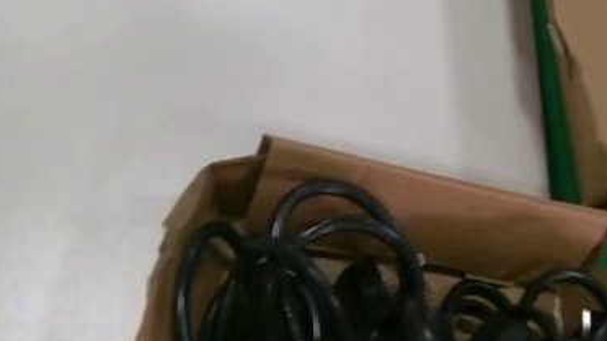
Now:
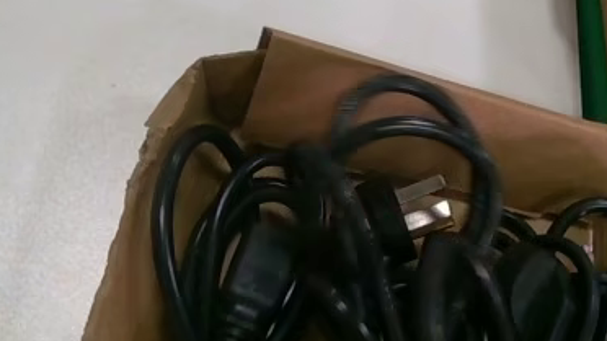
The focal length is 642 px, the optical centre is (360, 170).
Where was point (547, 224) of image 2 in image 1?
[520, 292]
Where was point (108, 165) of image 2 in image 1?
[125, 257]
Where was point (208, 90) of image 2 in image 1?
[215, 189]
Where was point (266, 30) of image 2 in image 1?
[266, 137]
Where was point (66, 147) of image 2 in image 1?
[87, 243]
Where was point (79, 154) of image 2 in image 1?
[99, 248]
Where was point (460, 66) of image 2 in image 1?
[437, 148]
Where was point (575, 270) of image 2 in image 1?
[544, 336]
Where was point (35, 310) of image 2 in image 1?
out of view
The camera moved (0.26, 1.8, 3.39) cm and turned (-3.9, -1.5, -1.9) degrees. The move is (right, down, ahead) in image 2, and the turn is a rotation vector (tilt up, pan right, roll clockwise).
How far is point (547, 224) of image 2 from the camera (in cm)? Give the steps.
In image 1: (520, 292)
Lens distortion: small
With the camera's turn undone = (520, 292) rotated by (3.9, 1.5, 1.9) degrees = (533, 253)
Disparity in y = 253 - 224 = 29 px
Pixels from centre = 253 - 170 = 83 px
Depth = (focal length * move down - pixels from centre * move ahead) / disparity = (642 * 1.8 - 83 * 3.39) / 29 = (1155.6 - 281.37) / 29 = 874.23 / 29 = 30.1 cm
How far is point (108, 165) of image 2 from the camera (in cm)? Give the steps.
In image 1: (125, 257)
Lens distortion: small
With the camera's turn undone = (125, 257) rotated by (3.9, 1.5, 1.9) degrees = (143, 205)
Disparity in y = 205 - 165 = 40 px
Pixels from centre = 205 - 170 = 35 px
Depth = (focal length * move down - pixels from centre * move ahead) / disparity = (642 * 1.8 - 35 * 3.39) / 40 = (1155.6 - 118.65) / 40 = 1036.95 / 40 = 25.9 cm
